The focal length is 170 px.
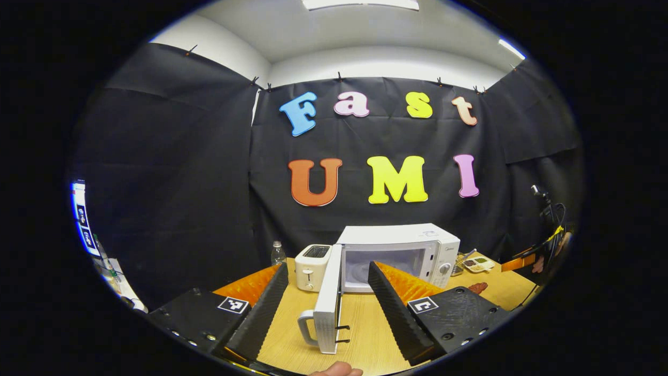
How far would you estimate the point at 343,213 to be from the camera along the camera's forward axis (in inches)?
35.41

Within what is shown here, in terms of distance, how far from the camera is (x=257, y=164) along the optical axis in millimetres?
1012

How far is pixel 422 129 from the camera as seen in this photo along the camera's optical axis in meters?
0.874

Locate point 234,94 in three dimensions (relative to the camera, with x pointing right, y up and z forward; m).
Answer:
(-0.669, 0.721, 0.846)

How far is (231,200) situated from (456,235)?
1321mm

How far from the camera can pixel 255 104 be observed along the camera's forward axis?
1.054 metres

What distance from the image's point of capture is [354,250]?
0.465m

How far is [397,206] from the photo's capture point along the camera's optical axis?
0.859 metres

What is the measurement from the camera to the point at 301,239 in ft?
3.020

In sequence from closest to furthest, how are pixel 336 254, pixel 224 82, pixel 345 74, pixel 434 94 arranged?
pixel 336 254
pixel 224 82
pixel 434 94
pixel 345 74

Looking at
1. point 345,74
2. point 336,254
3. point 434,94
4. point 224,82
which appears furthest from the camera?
point 345,74

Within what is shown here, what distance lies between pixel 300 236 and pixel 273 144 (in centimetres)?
66.8

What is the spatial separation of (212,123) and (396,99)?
1.142m

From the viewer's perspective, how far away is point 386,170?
2.927 feet

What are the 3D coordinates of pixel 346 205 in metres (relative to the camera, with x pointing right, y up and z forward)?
(0.064, -0.107, 0.902)

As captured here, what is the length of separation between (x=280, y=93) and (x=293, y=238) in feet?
3.817

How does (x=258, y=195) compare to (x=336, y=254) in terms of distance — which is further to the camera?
(x=258, y=195)

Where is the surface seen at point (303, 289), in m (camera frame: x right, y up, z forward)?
(-0.106, -0.399, 0.491)

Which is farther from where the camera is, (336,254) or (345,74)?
(345,74)

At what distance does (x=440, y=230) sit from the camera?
1.735 feet

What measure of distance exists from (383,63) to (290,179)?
1.299 meters

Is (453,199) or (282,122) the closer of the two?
(453,199)

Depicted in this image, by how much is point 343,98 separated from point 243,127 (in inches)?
27.35
